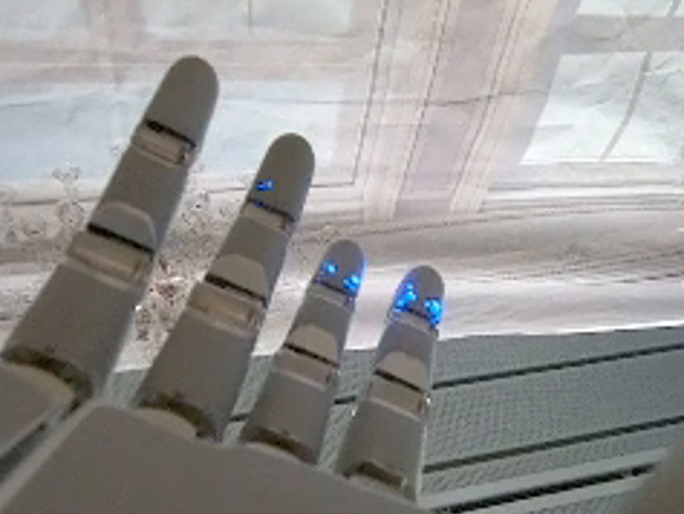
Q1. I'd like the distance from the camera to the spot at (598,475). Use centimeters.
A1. around 150.8 centimeters

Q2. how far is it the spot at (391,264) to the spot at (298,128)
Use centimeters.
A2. around 19.6 centimeters

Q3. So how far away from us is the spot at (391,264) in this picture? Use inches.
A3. around 26.9 inches

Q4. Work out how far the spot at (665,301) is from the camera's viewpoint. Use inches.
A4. around 33.1 inches

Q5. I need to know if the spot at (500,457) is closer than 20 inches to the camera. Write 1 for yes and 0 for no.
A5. 0

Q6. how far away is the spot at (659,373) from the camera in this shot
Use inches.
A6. around 68.6 inches

